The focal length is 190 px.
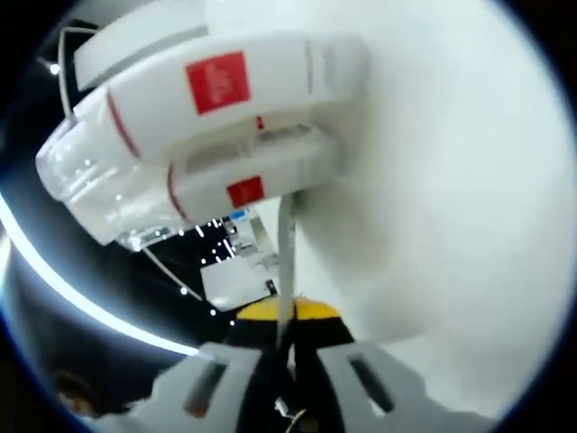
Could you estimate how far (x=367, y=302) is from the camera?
0.427 ft

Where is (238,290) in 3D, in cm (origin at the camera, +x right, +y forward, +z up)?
(-116.9, 402.4, -174.1)

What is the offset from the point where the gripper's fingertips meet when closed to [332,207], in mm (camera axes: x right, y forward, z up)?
(21, 10, 61)

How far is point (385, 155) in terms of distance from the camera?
0.231 ft

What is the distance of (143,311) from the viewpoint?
6.689 ft

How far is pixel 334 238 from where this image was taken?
0.152 m

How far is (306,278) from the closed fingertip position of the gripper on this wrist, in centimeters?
19.7

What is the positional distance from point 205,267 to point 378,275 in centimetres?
514.6

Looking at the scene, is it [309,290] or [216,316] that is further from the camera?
[216,316]

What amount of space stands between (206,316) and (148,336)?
2.548 meters

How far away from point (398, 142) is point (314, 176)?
4.4 centimetres

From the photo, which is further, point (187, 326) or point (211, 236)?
point (211, 236)

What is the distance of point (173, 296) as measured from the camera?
3.033m

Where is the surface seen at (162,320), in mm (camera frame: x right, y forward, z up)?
(-2198, 2353, -1844)

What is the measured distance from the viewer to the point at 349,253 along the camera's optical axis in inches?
5.35

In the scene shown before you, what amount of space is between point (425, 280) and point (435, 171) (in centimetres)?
5.0

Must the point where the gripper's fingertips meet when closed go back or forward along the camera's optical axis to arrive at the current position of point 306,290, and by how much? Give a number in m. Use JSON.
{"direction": "forward", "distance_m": 0.234}

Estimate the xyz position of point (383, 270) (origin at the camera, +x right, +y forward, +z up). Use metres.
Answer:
(0.057, 0.099, -0.033)

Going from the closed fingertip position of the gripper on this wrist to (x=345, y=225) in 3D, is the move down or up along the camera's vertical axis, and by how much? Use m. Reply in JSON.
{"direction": "up", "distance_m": 0.048}

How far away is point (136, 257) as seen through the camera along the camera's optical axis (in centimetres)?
243.0

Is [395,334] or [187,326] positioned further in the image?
[187,326]

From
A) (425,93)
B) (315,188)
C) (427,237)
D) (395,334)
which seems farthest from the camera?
(315,188)

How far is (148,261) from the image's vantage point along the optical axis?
2.726m

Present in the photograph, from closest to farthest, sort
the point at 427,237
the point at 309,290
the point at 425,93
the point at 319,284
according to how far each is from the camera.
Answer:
the point at 425,93 < the point at 427,237 < the point at 319,284 < the point at 309,290

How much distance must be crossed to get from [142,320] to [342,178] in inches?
131.41

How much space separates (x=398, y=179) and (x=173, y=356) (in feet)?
10.797

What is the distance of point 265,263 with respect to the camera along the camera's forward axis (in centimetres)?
410.6
